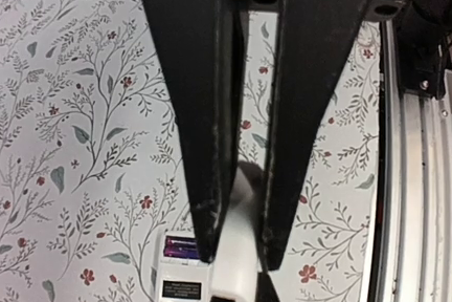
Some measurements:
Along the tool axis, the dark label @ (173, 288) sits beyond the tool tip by 0.14 m.
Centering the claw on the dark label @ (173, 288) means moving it 0.07 m left and 0.20 m down.
